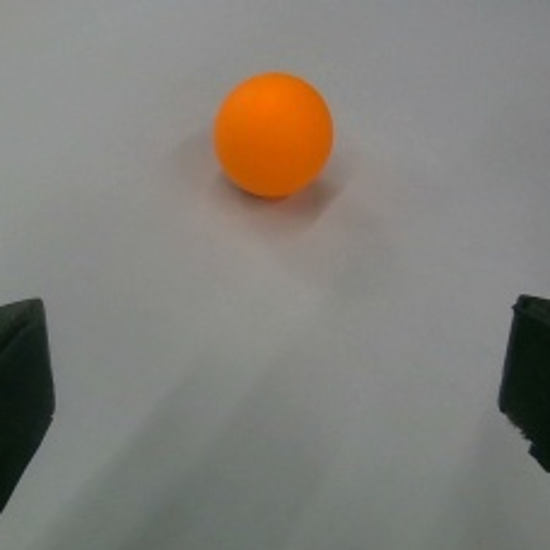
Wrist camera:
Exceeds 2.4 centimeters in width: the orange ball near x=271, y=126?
yes
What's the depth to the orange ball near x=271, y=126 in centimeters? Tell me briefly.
Roughly 15.9 centimeters from the viewpoint.
